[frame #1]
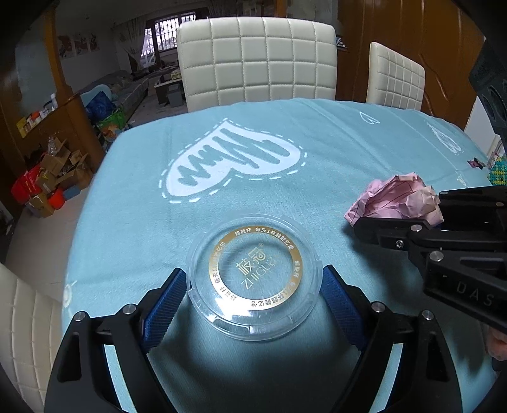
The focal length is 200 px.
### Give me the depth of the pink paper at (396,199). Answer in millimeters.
94

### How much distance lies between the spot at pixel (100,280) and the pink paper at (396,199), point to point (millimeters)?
231

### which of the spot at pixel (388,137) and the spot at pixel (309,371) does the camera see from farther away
spot at pixel (388,137)

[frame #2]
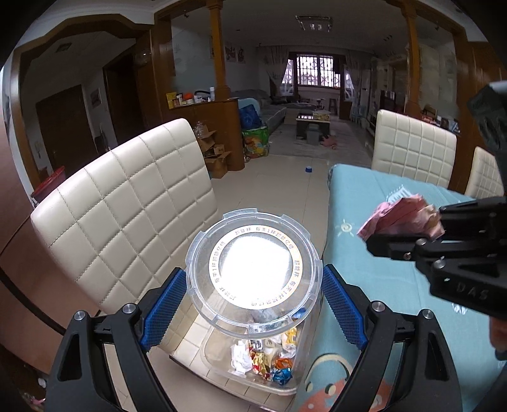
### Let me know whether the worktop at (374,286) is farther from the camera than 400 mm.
No

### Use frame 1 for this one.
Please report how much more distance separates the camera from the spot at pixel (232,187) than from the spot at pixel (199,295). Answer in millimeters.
65

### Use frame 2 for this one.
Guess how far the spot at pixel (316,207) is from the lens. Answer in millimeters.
1657

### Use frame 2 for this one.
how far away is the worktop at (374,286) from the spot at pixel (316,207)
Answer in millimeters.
1470

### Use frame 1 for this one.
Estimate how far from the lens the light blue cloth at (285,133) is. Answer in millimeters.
246

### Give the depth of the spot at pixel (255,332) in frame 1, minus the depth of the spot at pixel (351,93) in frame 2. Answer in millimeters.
-4172

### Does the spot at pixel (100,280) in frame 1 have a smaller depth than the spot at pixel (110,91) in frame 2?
Yes

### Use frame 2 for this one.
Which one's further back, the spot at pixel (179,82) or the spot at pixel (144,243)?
spot at pixel (179,82)

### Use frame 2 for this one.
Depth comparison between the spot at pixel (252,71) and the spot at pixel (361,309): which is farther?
spot at pixel (252,71)

